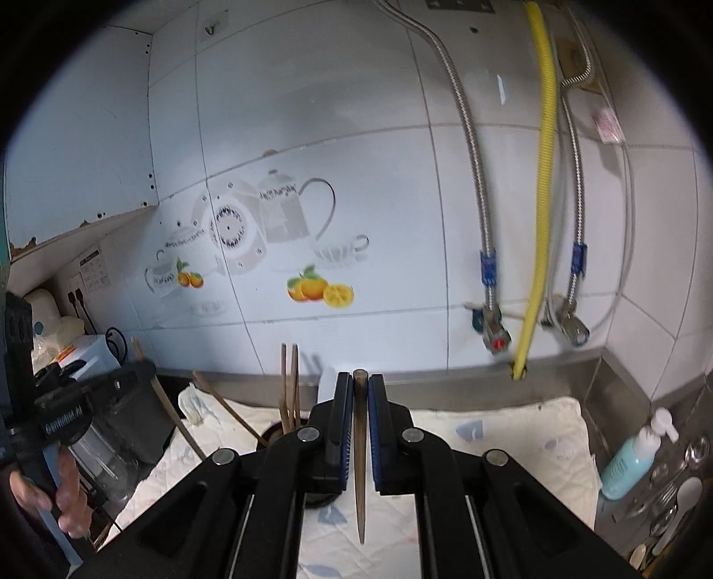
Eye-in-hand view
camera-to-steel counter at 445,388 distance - 41 centimetres
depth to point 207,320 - 46 centimetres
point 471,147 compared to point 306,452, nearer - point 306,452
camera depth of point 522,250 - 32 centimetres
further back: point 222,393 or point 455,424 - point 222,393
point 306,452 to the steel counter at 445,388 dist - 38 centimetres
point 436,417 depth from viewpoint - 42 centimetres
